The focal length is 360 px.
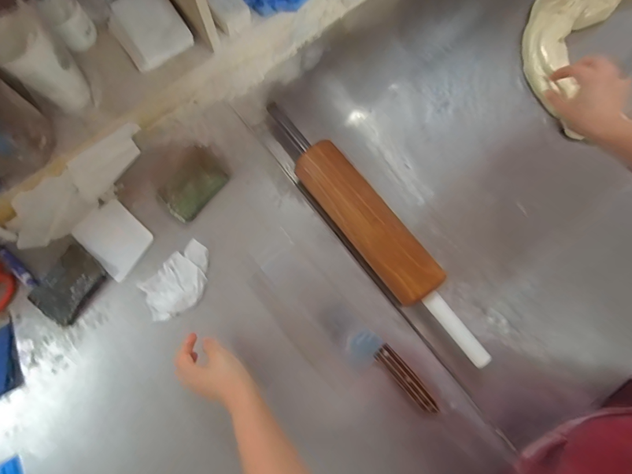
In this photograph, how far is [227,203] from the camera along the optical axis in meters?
0.601

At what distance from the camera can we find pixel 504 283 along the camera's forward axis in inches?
23.94

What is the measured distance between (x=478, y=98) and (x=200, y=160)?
51.0 centimetres

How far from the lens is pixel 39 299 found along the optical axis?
0.568 meters

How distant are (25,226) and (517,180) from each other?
0.863m

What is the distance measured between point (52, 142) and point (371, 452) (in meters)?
0.691

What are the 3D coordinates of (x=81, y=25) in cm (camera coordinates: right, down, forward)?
(-39.5, -35.6, 57.8)

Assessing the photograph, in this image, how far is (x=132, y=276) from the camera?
0.577m

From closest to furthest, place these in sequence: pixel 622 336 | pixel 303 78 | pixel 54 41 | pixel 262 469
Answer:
1. pixel 262 469
2. pixel 54 41
3. pixel 622 336
4. pixel 303 78

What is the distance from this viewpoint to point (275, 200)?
61.2 centimetres

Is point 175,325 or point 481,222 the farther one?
point 481,222

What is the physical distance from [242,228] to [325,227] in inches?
5.56

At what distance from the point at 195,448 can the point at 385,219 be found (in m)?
0.468

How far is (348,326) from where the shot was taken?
57.6 cm

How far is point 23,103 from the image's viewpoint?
0.501m

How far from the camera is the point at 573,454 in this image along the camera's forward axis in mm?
396

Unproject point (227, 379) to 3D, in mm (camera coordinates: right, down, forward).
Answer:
(-108, 172, 427)

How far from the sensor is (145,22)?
1.941ft

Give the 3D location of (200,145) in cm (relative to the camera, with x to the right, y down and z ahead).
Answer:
(-21.4, -16.9, 64.6)

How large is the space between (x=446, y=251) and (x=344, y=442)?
13.37 inches

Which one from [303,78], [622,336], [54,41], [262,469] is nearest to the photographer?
[262,469]

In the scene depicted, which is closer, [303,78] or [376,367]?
[376,367]

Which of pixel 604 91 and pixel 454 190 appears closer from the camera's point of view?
pixel 604 91
